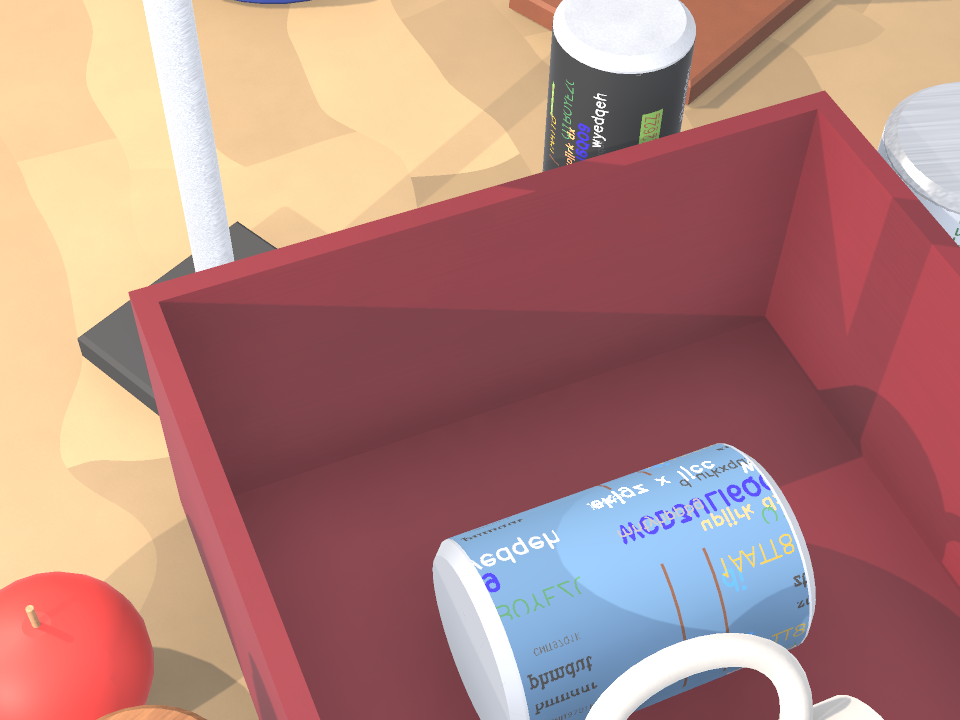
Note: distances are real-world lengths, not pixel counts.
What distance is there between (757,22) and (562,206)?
0.873ft

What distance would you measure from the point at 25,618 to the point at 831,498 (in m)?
0.298

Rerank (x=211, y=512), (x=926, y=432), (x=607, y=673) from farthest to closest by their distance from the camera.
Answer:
(x=926, y=432) → (x=607, y=673) → (x=211, y=512)

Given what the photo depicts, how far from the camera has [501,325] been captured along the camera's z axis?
0.556m

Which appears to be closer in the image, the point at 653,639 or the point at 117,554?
the point at 653,639

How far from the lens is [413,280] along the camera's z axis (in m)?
0.517

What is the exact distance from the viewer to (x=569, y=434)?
23.16 inches

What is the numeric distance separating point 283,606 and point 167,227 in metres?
0.204

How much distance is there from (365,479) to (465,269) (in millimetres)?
100

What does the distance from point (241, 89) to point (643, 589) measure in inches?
14.41

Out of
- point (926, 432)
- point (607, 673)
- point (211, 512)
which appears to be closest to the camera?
point (211, 512)

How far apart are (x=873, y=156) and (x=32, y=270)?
35.5cm

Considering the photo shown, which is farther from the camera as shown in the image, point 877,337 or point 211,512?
point 877,337

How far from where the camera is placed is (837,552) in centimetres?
55.6

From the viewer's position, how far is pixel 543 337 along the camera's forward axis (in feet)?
1.880

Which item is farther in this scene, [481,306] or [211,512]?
[481,306]

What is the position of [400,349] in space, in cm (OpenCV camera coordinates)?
(-2.9, -0.4, 54.2)

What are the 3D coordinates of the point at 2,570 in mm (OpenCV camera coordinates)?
(-176, 78, 548)

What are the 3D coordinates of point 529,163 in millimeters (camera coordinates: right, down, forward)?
(23, -91, 690)

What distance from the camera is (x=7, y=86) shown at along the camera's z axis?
71.8 centimetres

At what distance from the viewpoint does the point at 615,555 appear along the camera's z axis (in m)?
0.467

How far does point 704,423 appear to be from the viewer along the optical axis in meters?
0.593

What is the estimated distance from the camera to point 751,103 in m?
0.719
